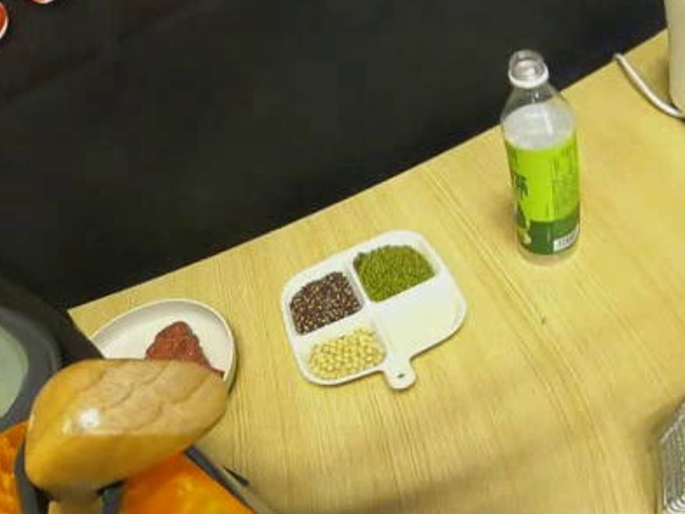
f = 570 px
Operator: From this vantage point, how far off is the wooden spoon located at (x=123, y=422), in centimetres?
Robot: 9 centimetres.
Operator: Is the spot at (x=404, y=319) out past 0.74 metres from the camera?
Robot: No.
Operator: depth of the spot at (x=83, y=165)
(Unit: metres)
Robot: 0.59 metres.
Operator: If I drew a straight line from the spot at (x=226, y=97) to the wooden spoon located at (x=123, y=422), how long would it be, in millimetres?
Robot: 547 millimetres.
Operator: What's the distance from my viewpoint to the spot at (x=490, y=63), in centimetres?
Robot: 64 centimetres.
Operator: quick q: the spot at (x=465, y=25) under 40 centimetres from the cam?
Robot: No.
